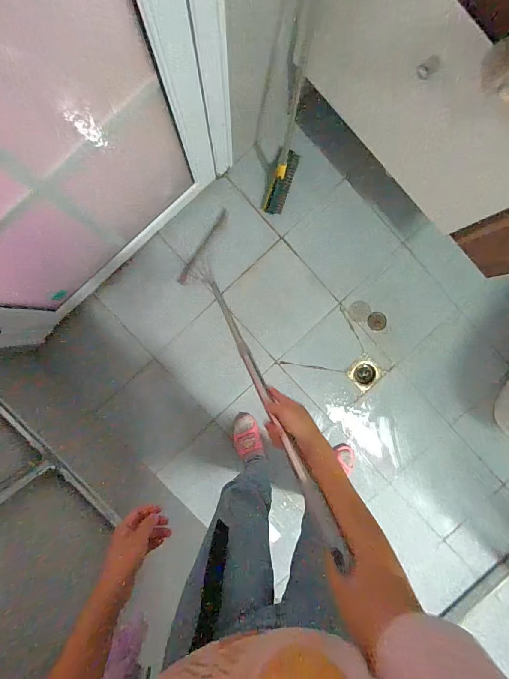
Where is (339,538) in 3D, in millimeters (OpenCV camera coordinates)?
(102, 237, 399)

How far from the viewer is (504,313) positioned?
117.1cm

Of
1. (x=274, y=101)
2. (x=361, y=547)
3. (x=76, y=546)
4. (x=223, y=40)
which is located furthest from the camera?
(x=274, y=101)

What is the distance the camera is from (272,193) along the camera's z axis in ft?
3.760

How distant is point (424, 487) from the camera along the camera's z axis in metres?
1.268

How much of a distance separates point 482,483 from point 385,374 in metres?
0.580

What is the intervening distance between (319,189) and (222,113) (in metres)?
0.468

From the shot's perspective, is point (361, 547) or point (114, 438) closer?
point (361, 547)

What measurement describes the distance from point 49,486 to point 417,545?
1.243m

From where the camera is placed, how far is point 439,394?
49.26 inches

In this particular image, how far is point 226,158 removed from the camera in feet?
3.472

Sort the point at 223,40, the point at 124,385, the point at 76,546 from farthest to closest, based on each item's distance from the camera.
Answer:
1. the point at 124,385
2. the point at 76,546
3. the point at 223,40

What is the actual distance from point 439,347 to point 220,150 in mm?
991

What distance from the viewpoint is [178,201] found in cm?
105.9

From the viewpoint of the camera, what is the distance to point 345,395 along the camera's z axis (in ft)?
3.991

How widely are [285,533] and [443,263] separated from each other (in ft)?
3.195

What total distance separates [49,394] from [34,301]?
0.305 meters

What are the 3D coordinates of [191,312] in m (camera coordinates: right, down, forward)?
(-0.224, -0.095, 1.187)

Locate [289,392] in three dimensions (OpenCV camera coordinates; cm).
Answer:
(12.5, 18.9, 119.9)

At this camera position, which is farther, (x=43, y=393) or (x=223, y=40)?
(x=43, y=393)

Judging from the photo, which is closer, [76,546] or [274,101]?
[76,546]

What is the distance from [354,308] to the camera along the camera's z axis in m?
1.192

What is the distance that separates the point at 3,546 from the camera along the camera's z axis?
2.199 feet
